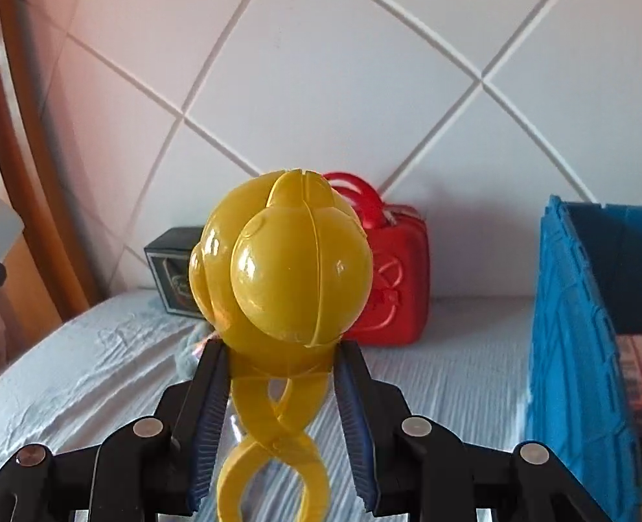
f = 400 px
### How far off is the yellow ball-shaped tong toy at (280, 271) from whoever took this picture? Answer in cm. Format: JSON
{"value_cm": 9}

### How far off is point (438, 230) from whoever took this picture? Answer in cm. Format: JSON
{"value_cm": 78}

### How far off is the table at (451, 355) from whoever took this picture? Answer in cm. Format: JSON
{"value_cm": 68}

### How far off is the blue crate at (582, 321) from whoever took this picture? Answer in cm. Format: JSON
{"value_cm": 29}

